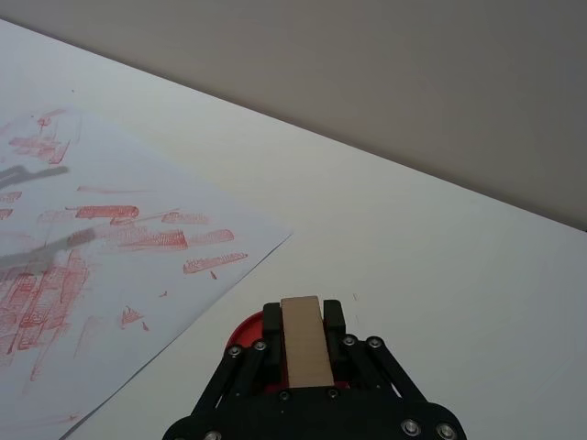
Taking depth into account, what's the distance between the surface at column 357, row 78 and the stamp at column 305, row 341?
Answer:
10.4 inches
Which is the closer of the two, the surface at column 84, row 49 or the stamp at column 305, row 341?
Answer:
the stamp at column 305, row 341
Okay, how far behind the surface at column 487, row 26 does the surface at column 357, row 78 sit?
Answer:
2.9 inches
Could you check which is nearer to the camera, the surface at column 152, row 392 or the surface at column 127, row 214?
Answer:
the surface at column 152, row 392
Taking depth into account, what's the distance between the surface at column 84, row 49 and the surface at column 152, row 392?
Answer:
20.4 inches
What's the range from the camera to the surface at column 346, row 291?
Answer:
9.6 inches
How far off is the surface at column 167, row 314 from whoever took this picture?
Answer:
8.4 inches
